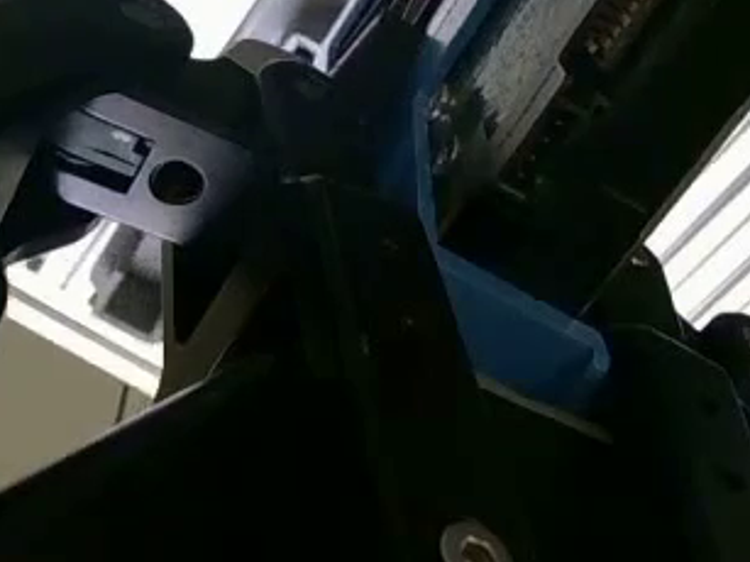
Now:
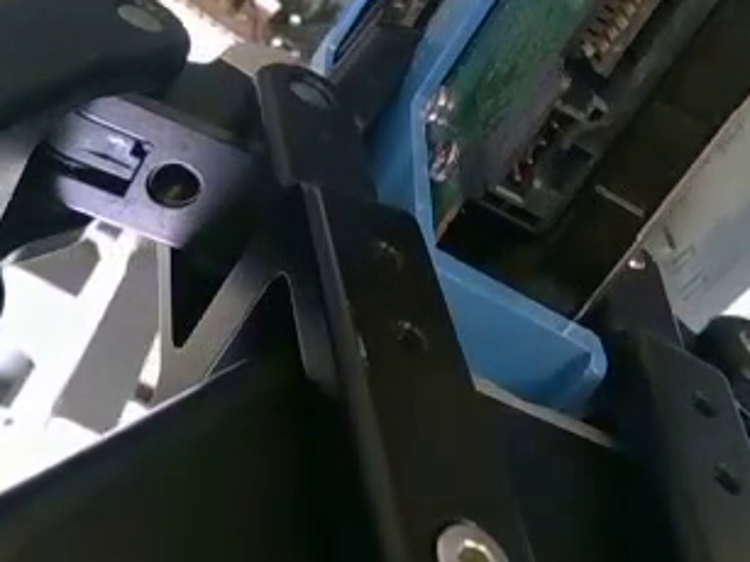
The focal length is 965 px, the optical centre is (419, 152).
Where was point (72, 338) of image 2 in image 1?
hidden
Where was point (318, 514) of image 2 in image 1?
on the gripper
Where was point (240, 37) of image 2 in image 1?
out of view
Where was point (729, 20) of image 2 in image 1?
moved
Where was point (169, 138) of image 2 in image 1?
moved
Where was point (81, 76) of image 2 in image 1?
on the gripper
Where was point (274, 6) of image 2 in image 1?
out of view
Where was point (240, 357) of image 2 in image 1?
on the gripper
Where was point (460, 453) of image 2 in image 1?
on the gripper
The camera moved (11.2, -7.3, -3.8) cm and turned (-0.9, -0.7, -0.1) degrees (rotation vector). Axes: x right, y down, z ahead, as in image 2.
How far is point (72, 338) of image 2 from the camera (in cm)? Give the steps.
Same point in image 1: hidden, so can't triangulate
Depth by eye ≈ 55.9 cm
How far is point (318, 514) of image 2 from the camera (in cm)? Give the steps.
Same point in image 1: it moves with the camera, so can't triangulate
Depth by eye ≈ 7.0 cm
